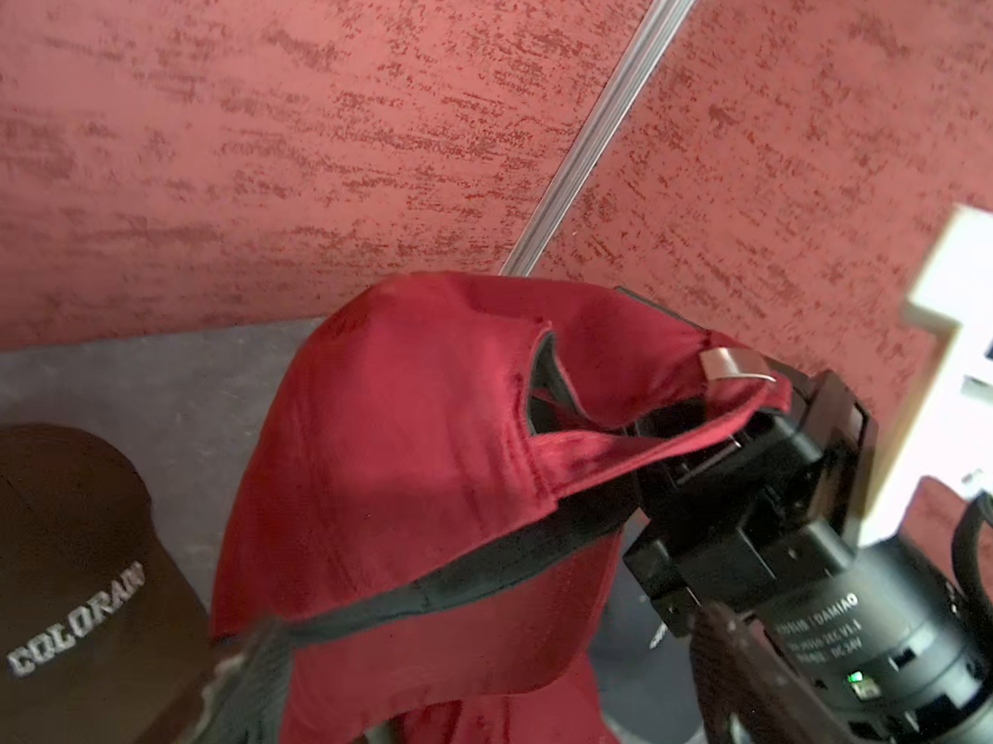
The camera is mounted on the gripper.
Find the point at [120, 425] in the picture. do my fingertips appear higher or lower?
lower
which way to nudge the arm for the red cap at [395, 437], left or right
left
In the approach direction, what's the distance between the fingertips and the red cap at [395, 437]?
6.1cm
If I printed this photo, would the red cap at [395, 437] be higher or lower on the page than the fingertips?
higher
